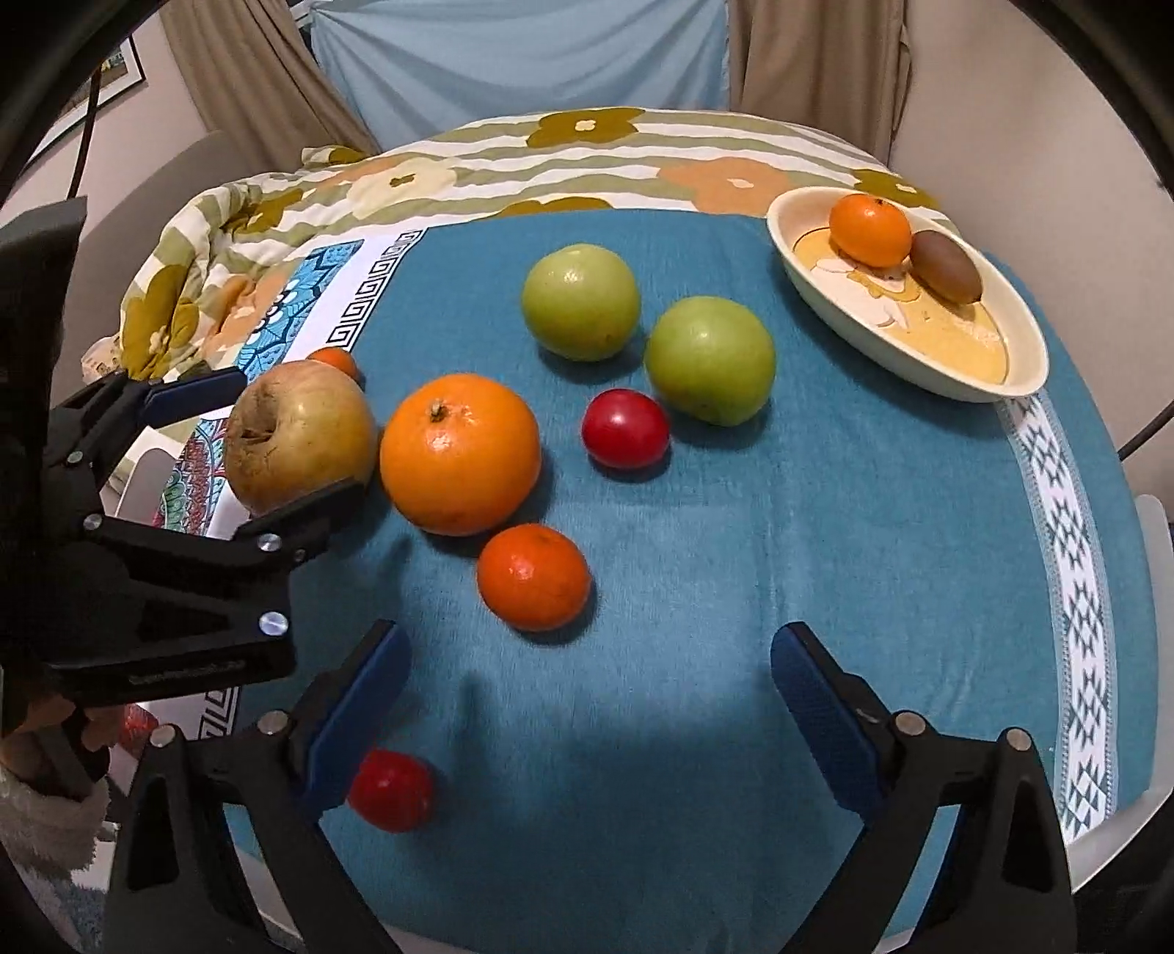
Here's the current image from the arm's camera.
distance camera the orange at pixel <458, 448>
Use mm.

141 mm.

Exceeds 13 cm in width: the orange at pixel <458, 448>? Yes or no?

No.

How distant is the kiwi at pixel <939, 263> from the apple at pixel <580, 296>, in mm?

240 mm.

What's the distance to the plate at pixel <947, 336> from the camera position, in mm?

196 mm.

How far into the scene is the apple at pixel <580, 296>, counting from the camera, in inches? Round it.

7 in.

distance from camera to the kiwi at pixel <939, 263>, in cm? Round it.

19 cm.

